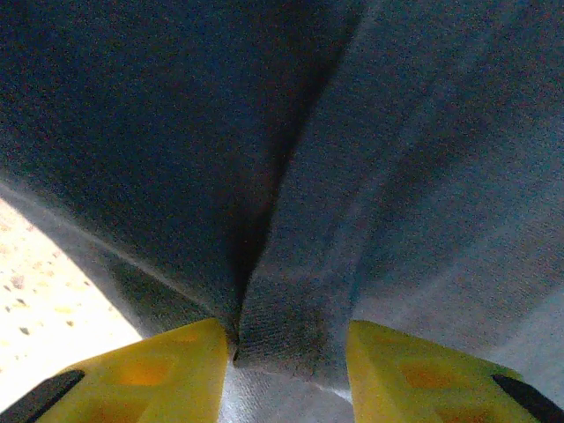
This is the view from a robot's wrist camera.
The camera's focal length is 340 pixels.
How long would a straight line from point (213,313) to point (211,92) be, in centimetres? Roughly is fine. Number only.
5
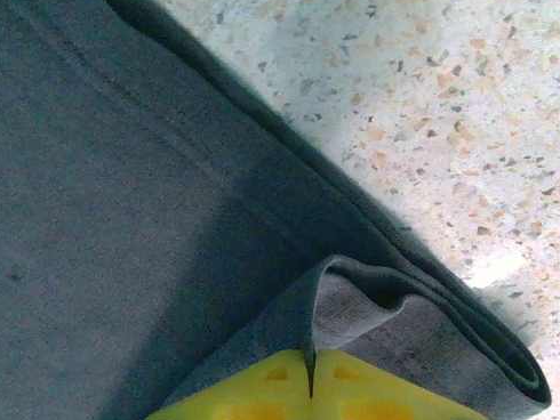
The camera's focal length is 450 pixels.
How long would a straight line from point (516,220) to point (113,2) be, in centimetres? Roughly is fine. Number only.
12
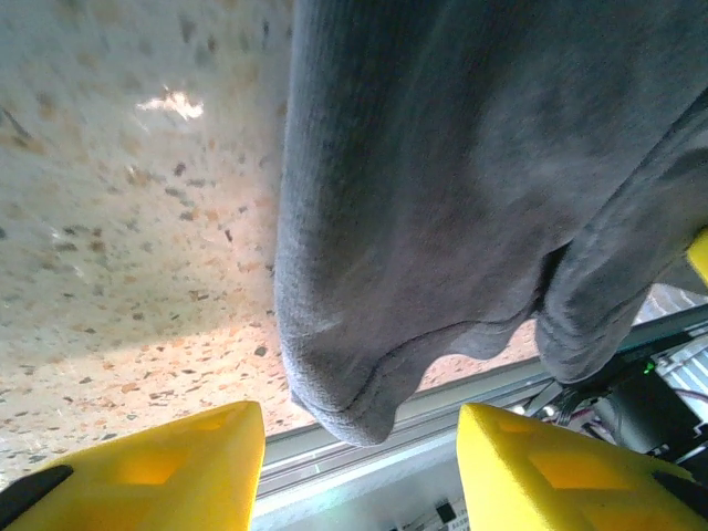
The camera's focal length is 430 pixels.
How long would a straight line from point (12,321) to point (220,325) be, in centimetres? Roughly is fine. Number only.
4
